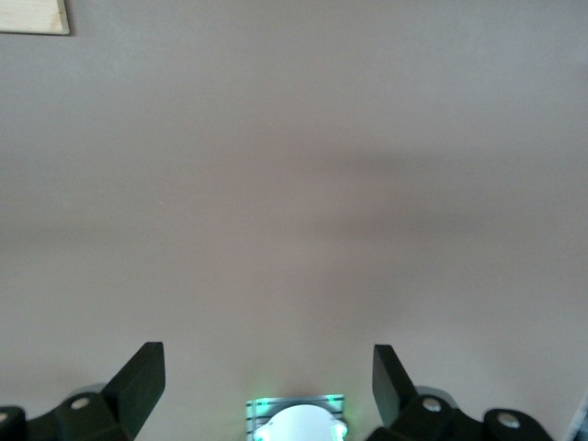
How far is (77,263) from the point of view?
0.545 meters

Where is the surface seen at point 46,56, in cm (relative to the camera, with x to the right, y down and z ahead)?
(-31.3, -20.7, 44.1)

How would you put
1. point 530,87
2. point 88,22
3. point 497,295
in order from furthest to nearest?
point 497,295 → point 530,87 → point 88,22

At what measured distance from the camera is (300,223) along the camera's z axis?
0.560 m

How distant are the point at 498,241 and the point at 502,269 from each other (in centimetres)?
6.1

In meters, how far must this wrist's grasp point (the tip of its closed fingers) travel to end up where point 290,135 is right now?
0.391

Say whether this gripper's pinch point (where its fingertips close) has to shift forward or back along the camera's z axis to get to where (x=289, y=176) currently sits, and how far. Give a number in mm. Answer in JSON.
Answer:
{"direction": "forward", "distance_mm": 367}

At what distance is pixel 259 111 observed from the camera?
49.3cm

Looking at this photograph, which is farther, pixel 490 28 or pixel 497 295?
pixel 497 295

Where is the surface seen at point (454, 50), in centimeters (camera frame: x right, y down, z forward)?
(22.0, -23.9, 49.0)

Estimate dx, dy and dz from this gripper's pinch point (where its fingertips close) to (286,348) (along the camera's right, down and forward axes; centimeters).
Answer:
(-0.8, 17.1, 48.4)

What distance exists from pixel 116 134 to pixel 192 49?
155mm

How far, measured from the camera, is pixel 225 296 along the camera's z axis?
594 millimetres

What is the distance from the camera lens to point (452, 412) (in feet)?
0.330

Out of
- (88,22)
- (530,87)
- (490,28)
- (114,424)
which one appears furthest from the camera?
(530,87)

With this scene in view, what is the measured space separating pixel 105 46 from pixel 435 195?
1.681 feet

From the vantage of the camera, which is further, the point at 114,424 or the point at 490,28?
the point at 490,28

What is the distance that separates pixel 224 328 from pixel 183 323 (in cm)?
7.0

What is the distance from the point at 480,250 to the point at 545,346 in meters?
0.294

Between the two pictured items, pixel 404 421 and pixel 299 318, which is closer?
pixel 404 421

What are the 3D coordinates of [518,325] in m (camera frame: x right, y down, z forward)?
(0.433, 0.202, 0.687)

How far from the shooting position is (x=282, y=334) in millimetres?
635

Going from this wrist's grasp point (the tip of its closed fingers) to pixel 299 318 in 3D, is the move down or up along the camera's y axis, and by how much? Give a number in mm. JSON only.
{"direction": "down", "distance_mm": 110}

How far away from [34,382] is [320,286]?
1.728 feet

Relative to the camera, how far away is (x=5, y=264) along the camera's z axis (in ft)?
1.745

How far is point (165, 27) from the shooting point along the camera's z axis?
1.455 feet

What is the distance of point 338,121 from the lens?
509 mm
